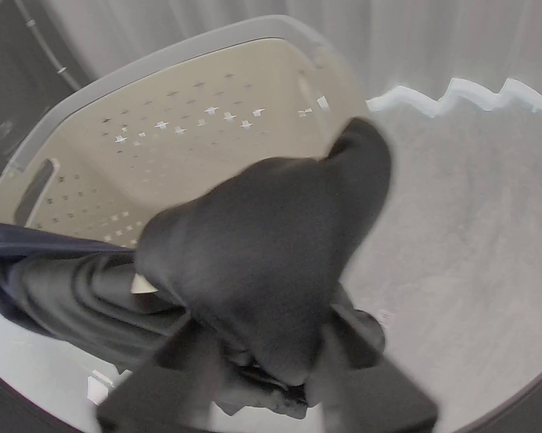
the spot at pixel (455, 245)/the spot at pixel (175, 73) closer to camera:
The spot at pixel (175, 73)
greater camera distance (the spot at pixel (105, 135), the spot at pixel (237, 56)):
The spot at pixel (105, 135)
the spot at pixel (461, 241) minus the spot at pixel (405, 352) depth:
4.9 centimeters
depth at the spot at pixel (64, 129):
24.3 centimeters
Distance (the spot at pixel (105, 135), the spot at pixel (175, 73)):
16.6 centimeters
